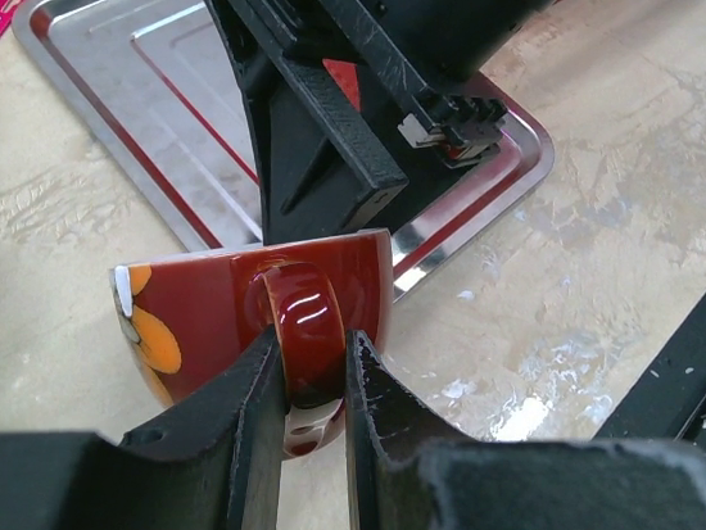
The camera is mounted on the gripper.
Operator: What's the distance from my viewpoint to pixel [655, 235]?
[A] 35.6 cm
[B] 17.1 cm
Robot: [A]
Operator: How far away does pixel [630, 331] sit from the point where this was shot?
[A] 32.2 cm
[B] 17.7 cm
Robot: [A]
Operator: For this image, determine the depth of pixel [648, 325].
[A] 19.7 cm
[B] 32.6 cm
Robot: [B]
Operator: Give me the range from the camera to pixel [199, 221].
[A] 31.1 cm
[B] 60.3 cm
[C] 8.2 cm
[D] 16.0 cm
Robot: [A]
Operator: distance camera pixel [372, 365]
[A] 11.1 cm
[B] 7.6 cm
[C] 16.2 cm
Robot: [A]
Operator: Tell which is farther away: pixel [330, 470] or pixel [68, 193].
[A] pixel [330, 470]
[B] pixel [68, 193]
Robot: [B]
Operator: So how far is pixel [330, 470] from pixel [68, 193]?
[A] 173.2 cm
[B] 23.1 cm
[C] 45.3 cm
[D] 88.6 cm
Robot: [B]
